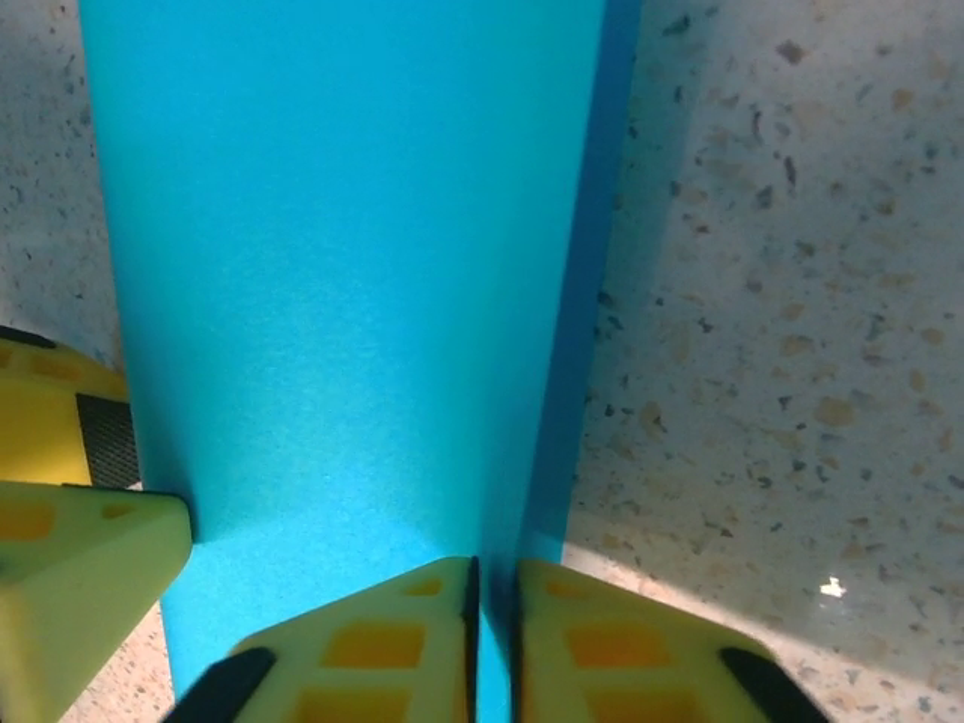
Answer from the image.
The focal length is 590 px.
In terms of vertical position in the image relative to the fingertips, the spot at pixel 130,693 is further down.
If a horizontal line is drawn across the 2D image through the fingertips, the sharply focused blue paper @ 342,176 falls above it.
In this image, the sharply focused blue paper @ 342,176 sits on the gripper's left.
